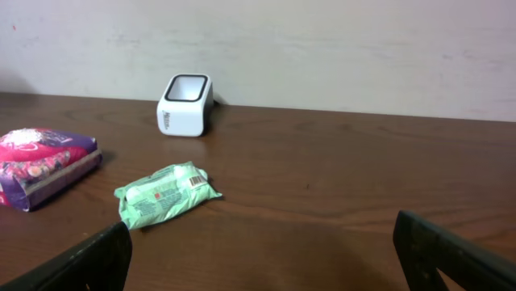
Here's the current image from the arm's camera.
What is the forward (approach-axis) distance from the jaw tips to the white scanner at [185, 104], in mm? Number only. 386
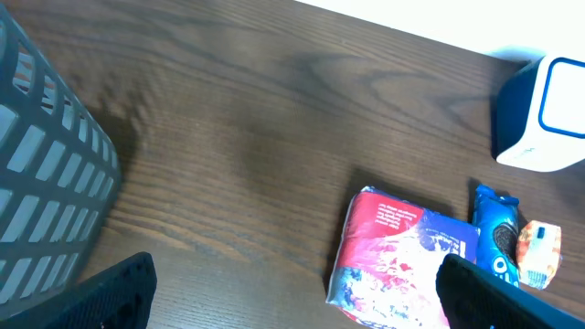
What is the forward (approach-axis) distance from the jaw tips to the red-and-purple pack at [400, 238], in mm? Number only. 152
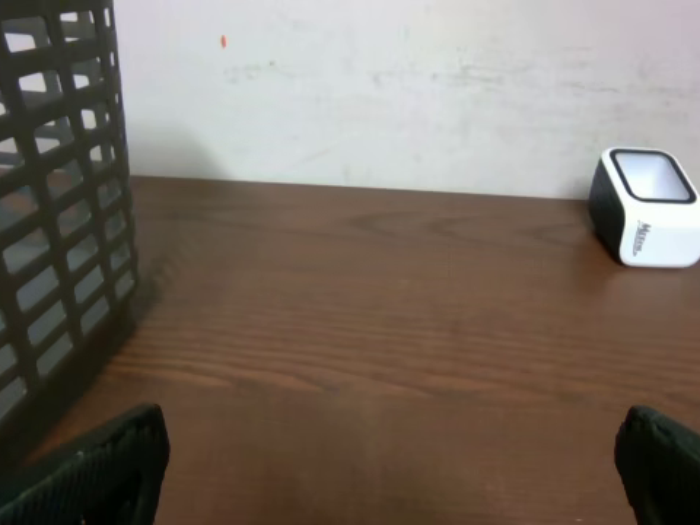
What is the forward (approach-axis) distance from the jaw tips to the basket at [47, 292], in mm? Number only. 151
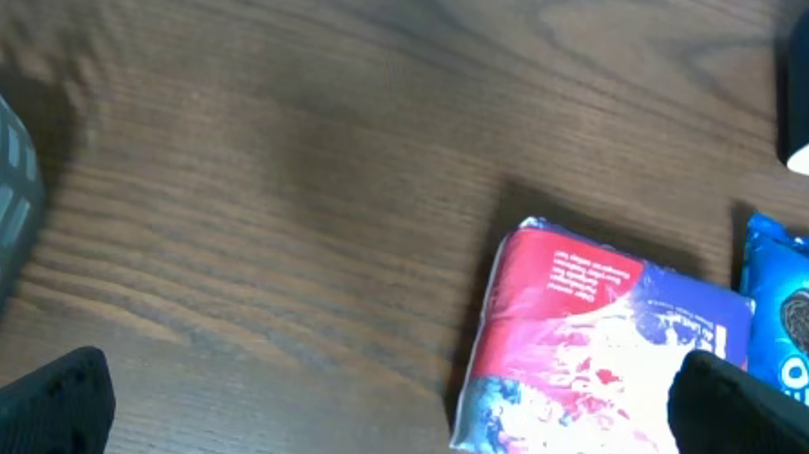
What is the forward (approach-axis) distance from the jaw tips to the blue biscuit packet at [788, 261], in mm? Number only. 210
